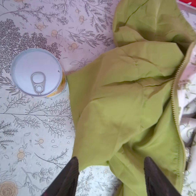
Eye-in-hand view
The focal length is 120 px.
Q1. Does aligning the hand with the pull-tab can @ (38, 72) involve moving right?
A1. no

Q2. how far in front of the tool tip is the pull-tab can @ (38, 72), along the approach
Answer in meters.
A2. 0.13

